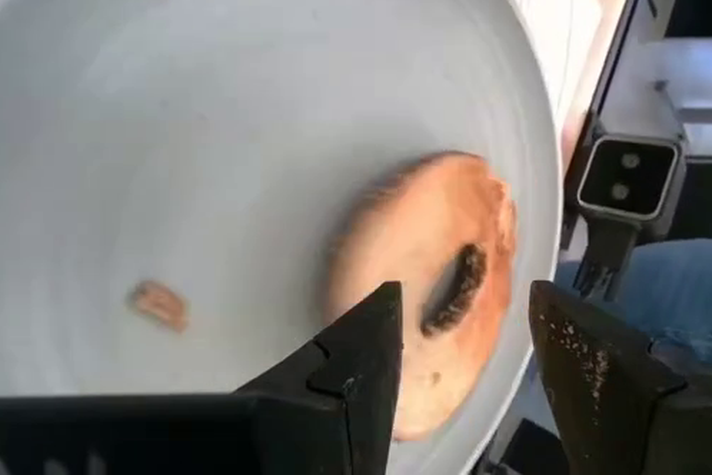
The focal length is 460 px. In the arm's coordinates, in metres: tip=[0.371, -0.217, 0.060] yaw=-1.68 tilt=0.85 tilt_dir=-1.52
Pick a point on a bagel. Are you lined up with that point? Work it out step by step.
Bagel: at (421, 289)
Going straight down, the gripper lands at: (355, 266)
Offset right in the image ≈ 0.025 m
Offset up in the image ≈ -0.013 m
Image right, in the arm's axes = (cos(yaw), sin(yaw)) = (cos(-1.68), sin(-1.68)) = (-0.109, -0.994)
Image up, in the arm's axes = (-sin(yaw), cos(yaw)) = (0.994, -0.109)
Move = offset right × image right + offset up × image up = 0.025 × (-0.109, -0.994) + (-0.013) × (0.994, -0.109) = (-0.016, -0.023) m
Goal = tip + move = (0.371, -0.217) + (-0.016, -0.023) = (0.355, -0.240) m
Distance to move = √((-0.016)² + (-0.023)²) = 0.028 m
Lined up (within 0.02 m)? 0.028 ≥ 0.02, so no
